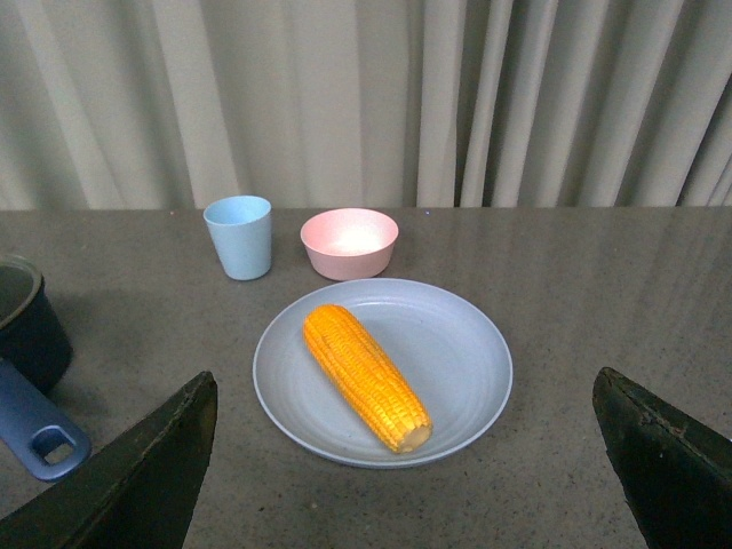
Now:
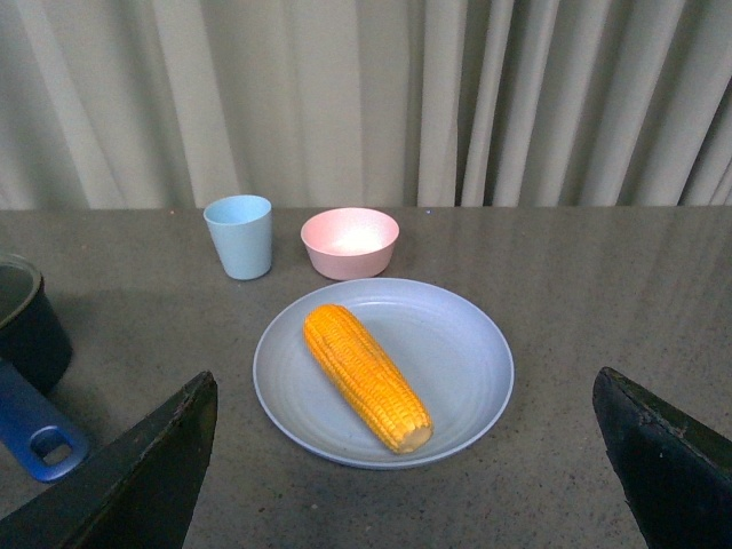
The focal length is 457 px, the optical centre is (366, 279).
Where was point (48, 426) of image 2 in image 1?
[49, 425]
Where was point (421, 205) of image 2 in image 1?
[420, 206]
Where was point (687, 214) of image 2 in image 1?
[686, 214]
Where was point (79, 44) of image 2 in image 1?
[79, 44]
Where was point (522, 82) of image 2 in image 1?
[520, 83]
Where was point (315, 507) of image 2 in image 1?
[314, 506]
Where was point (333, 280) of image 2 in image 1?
[332, 281]
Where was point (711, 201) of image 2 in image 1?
[710, 202]
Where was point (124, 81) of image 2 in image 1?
[123, 82]
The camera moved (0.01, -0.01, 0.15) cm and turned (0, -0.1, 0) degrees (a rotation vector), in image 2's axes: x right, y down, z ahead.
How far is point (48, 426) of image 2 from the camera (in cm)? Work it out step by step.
Match in image 1: (49, 425)
Lens distortion: small
Without the rotation = (49, 425) rotated by (0, 0.1, 0) degrees = (50, 425)
Parallax in x = 50 - 48 = 2 px, too small to triangulate
Depth ~ 26.5 cm
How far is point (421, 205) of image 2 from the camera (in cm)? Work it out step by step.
Match in image 1: (420, 206)
Lens distortion: small
Without the rotation = (420, 206) rotated by (0, 0.1, 0) degrees = (421, 206)
Parallax in y = 206 - 205 = 1 px, too small to triangulate
Depth ~ 72.0 cm
